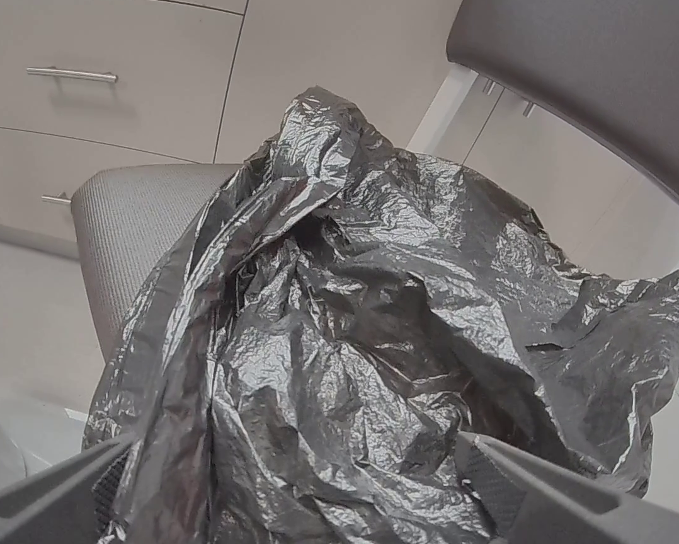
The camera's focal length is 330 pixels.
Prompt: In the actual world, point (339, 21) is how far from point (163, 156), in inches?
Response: 12.5 inches

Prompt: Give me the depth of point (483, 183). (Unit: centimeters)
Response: 29.4 centimeters

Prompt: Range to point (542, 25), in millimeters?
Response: 261 millimeters

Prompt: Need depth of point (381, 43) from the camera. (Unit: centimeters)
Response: 37.7 centimeters

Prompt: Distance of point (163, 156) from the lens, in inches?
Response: 17.4 inches

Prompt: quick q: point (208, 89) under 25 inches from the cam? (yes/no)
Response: yes

